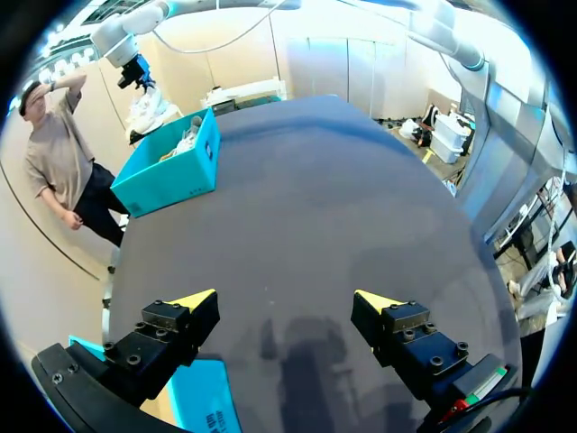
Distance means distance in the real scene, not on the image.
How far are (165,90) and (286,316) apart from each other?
284.2cm

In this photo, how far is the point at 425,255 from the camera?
0.305m

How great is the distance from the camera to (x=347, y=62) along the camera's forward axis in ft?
5.053

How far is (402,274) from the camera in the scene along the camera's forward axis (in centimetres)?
29.3

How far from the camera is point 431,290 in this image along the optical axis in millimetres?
262

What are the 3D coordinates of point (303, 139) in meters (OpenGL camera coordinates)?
(0.056, 0.276, -0.601)

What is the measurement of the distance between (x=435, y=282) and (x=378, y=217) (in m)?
0.188

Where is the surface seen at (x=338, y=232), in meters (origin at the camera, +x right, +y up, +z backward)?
(0.103, -0.022, -0.367)

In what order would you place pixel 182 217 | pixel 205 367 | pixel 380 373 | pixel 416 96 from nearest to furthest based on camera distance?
pixel 380 373
pixel 205 367
pixel 182 217
pixel 416 96

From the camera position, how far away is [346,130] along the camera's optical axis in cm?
62.4

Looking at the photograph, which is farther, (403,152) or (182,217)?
(403,152)

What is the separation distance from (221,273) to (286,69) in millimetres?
2298

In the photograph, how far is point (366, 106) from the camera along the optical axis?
198.3 centimetres

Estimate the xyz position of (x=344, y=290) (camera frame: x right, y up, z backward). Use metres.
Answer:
(0.097, -0.117, -0.294)

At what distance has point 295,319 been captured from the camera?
27.6 cm

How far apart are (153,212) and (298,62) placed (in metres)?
2.180

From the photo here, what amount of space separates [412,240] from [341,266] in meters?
0.168

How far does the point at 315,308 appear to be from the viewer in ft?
0.930

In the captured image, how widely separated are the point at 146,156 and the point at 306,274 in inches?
28.25

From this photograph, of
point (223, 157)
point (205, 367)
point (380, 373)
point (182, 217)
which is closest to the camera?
point (380, 373)

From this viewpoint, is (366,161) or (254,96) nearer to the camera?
(366,161)

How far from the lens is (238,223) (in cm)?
40.9

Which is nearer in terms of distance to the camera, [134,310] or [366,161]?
[134,310]
